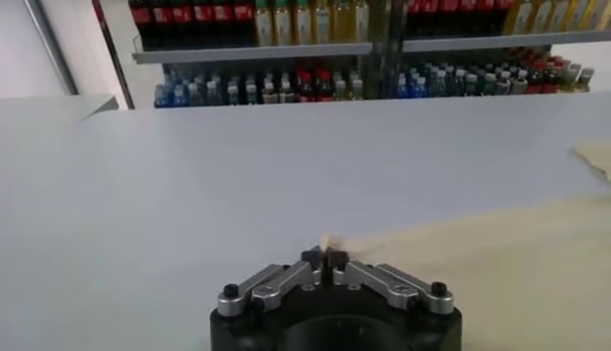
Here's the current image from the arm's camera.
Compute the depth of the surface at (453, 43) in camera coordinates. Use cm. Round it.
118
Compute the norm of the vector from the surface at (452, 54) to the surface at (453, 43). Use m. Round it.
0.30
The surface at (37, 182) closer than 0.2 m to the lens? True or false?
false
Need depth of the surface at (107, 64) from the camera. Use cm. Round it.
181
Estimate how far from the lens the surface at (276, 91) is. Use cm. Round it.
128
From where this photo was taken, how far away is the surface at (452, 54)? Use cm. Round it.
145
